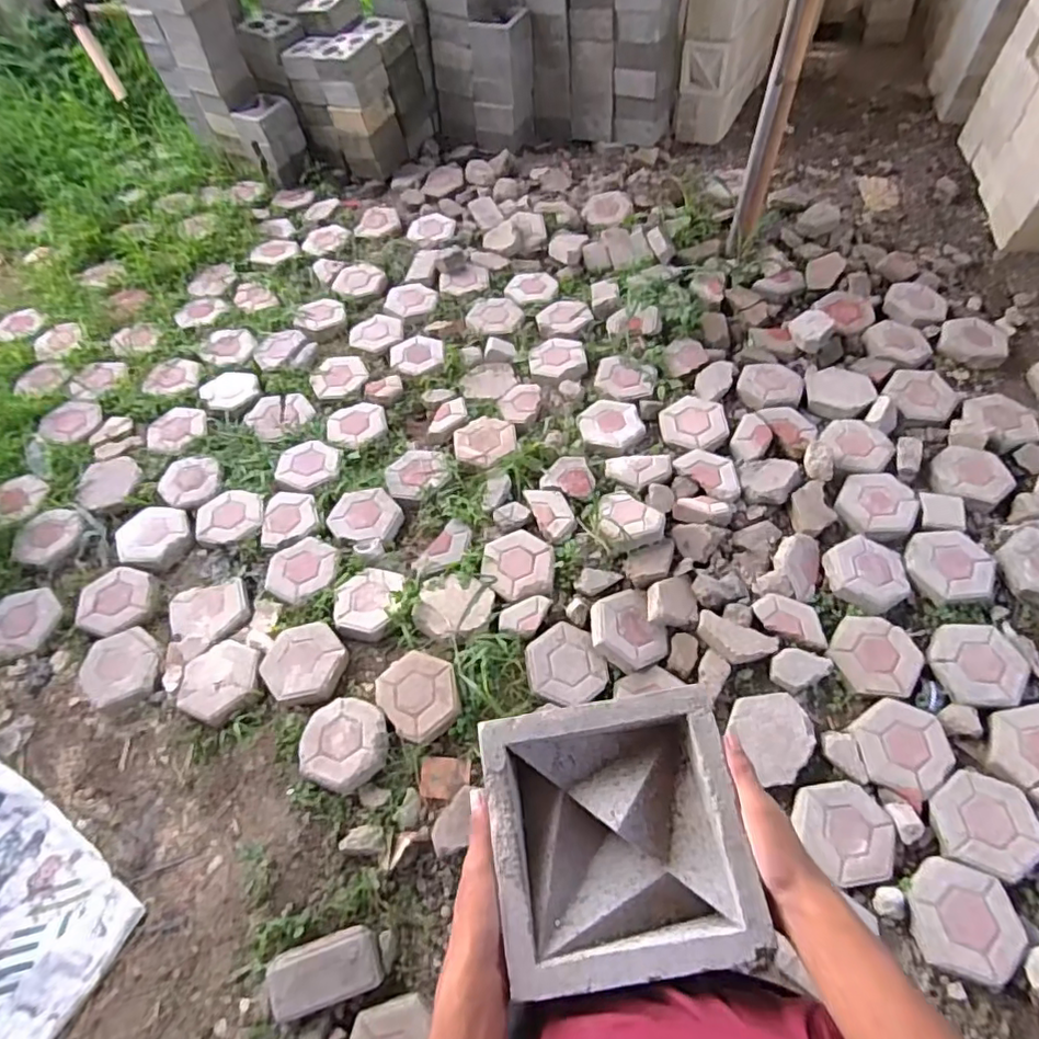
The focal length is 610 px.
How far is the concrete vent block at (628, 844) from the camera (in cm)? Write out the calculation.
Opposite edges: (602, 701), (643, 985)
Physical span ≈ 23.7 cm
Span in pixels = √((643 - 602)² + (985 - 701)²) = 287 px
Distance from the camera = focal length · physical span / span in pixels = 610 · 23.7 / 287 = 50.4 cm
